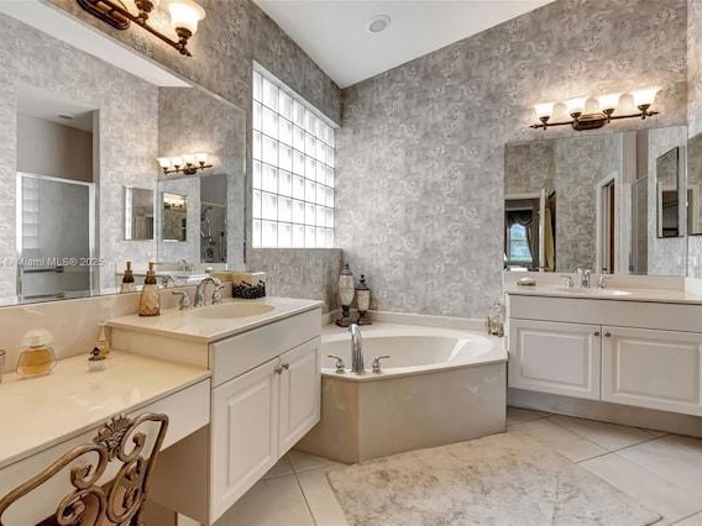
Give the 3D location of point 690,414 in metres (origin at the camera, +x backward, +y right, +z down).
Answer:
(-2.09, 1.87, 0.84)

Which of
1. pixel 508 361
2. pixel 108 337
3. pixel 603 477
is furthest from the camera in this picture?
pixel 508 361

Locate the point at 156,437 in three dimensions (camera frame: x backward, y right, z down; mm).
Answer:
(-983, -528, 473)

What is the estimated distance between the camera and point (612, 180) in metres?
2.67

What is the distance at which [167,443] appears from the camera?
1.05 meters

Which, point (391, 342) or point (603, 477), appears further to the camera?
point (391, 342)

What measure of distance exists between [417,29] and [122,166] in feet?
7.73

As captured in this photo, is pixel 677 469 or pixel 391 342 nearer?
pixel 677 469

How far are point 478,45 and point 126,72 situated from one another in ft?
8.64

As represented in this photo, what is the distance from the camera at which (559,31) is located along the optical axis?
275 cm

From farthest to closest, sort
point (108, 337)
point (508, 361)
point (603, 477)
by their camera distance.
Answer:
point (508, 361), point (603, 477), point (108, 337)

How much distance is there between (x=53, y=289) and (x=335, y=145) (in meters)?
2.78

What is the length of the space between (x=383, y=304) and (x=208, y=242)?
1807 mm

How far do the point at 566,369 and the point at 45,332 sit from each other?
2621 millimetres

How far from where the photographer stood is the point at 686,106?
98.6 inches

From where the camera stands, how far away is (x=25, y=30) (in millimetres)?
1164

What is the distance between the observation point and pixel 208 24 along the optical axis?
77.1 inches

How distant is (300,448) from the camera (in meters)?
2.10

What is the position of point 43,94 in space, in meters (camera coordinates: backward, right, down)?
(-1.20, -1.03, -0.56)

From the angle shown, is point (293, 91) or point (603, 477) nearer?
point (603, 477)

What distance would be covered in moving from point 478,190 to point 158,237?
238 cm

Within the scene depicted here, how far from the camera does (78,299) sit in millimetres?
1326

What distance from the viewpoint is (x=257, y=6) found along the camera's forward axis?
7.66ft
